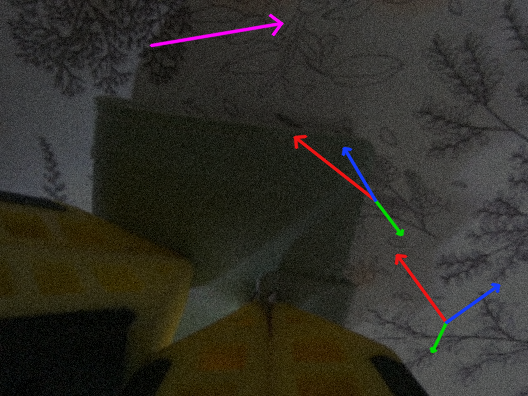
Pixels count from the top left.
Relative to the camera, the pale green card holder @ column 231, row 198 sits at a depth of 8.6 centimeters.
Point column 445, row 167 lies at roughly 10.0 centimeters from the camera.
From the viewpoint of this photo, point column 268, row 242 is 9.1 centimeters away.
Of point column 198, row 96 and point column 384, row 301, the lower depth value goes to point column 198, row 96.
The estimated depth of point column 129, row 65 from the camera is 8.9 centimeters.
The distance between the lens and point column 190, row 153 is 8.2 centimeters.
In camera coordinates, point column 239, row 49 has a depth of 8.8 centimeters.
